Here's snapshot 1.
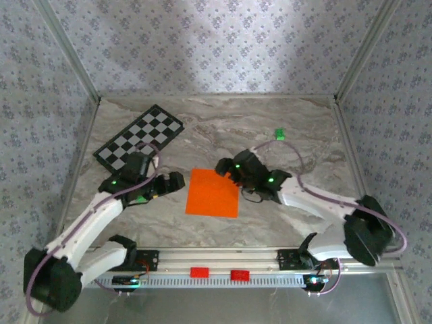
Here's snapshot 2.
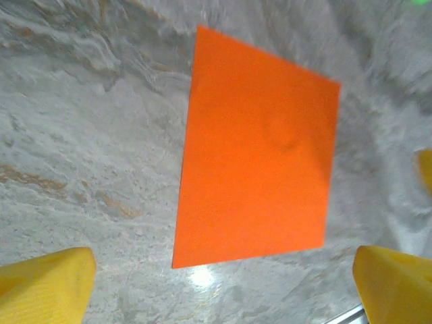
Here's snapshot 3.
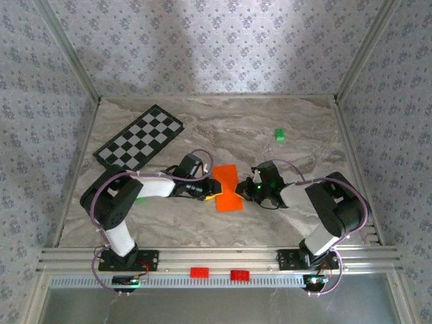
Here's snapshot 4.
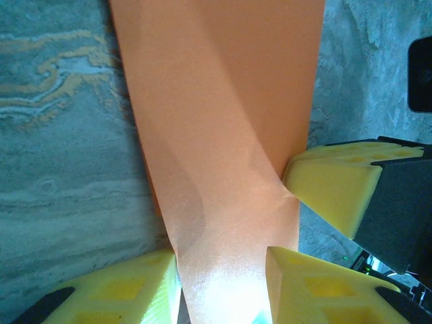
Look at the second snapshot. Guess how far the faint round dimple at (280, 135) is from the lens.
26.6 centimeters
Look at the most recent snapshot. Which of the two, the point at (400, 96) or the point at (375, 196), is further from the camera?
the point at (400, 96)
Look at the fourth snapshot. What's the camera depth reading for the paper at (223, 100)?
9.1 centimeters
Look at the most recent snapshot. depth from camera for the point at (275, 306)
8.0 centimeters
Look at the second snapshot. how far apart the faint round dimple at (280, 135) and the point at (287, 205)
7.4 centimeters
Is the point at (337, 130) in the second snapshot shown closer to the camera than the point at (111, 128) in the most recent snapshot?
nope
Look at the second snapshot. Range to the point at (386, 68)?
36.8 centimeters
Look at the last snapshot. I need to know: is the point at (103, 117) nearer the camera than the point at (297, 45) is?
yep
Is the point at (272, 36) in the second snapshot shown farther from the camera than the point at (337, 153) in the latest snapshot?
yep
